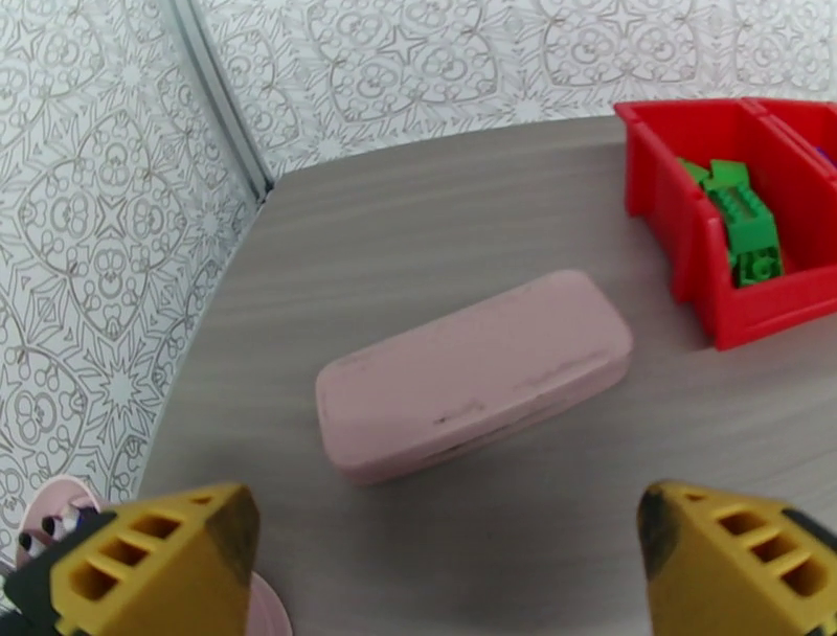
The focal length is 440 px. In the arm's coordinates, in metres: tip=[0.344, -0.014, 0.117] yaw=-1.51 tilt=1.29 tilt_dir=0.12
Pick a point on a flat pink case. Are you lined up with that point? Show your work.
Flat pink case: pixel (476, 371)
Going straight down, the gripper lands at: (494, 583)
Gap right in the image ≈ 0.001 m
Gap up in the image ≈ 0.097 m
Image right, in the arm's axes = (cos(yaw), sin(yaw)) = (cos(-1.51), sin(-1.51)) = (0.061, -0.998)
Image up, in the arm's axes = (-sin(yaw), cos(yaw)) = (0.998, 0.061)
Move = gap right × image right + gap up × image up = 0.001 × (0.061, -0.998) + 0.097 × (0.998, 0.061) = (0.097, 0.005) m
New position = tip + move = (0.344, -0.014) + (0.097, 0.005) = (0.441, -0.009) m
Distance to move = √(0.097² + 0.005²) = 0.097 m
Lined up (within 0.02 m)? 0.097 ≥ 0.02, so no
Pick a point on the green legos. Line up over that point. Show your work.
Green legos: pixel (746, 225)
Going straight down, the gripper lands at: (494, 583)
Gap right in the image ≈ 0.168 m
Gap up in the image ≈ 0.142 m
Image right, in the arm's axes = (cos(yaw), sin(yaw)) = (cos(-1.51), sin(-1.51)) = (0.061, -0.998)
Image up, in the arm's axes = (-sin(yaw), cos(yaw)) = (0.998, 0.061)
Move = gap right × image right + gap up × image up = 0.168 × (0.061, -0.998) + 0.142 × (0.998, 0.061) = (0.152, -0.159) m
New position = tip + move = (0.344, -0.014) + (0.152, -0.159) = (0.496, -0.173) m
Distance to move = √(0.152² + (-0.159)²) = 0.220 m
Lined up before moving (within 0.02 m)? 0.220 ≥ 0.02, so no
